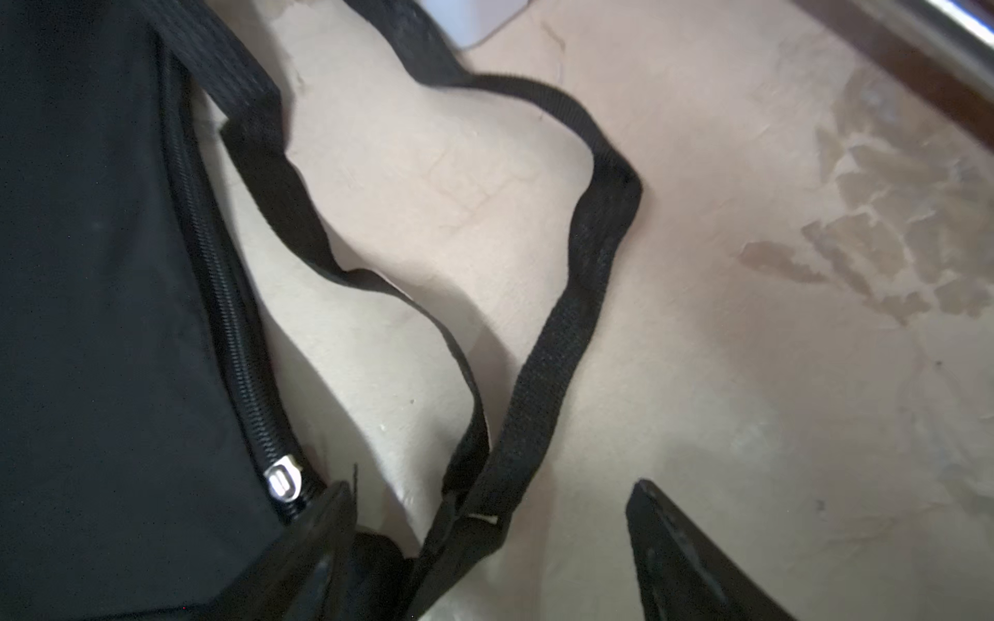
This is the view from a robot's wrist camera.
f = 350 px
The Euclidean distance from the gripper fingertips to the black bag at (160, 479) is 0.113 meters.
